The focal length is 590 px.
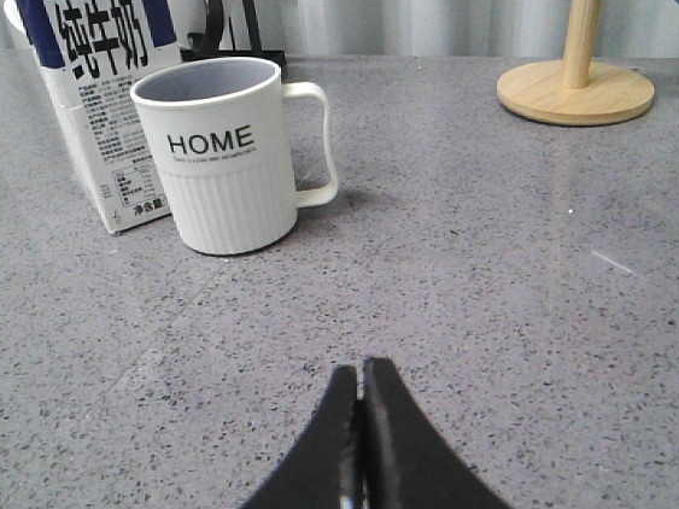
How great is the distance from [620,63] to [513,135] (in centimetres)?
21.2

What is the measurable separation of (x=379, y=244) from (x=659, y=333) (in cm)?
15.1

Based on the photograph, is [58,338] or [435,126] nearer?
[58,338]

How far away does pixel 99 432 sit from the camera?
0.246 meters

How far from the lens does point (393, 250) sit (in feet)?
1.106

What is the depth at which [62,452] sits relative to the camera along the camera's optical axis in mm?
239

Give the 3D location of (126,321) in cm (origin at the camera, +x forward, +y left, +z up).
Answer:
(30.7, 10.8, -3.4)

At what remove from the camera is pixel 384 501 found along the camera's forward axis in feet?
0.239

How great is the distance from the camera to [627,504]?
0.195 metres

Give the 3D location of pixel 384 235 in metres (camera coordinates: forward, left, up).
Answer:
(0.352, -0.027, 0.011)

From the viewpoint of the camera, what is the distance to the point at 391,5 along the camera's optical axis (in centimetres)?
68.4

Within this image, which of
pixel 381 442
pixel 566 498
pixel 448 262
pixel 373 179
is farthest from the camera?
pixel 373 179

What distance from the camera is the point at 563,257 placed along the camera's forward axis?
315mm

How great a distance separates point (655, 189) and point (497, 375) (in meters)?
0.198

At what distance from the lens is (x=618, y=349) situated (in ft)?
0.832

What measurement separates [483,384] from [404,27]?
0.550 meters

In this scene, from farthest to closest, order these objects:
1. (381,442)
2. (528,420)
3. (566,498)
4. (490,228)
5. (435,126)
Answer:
(435,126), (490,228), (528,420), (566,498), (381,442)

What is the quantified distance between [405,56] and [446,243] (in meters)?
0.405

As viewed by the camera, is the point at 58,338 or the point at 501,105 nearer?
the point at 58,338

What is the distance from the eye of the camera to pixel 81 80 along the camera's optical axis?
1.089 feet

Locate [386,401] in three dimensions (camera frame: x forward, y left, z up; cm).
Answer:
(9.6, -0.8, -2.4)

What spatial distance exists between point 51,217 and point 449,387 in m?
0.307

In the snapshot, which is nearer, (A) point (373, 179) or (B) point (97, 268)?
(B) point (97, 268)
